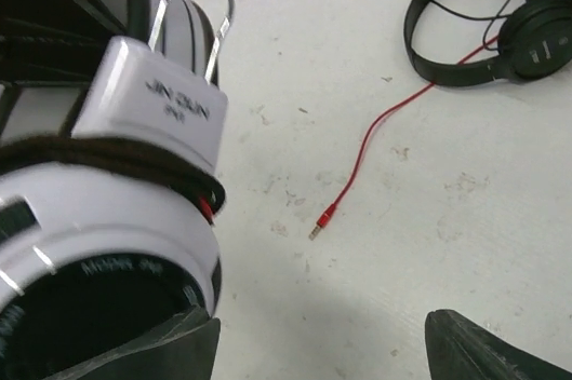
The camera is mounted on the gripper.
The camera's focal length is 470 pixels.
Question: If the black headphones at <543, 30> is the target, which direction of camera turn would correct the aim, right or left?
Answer: right

Question: To move the black headphones at <543, 30> farther from the frame's centre, would a right or left pan of the camera help?
Answer: left

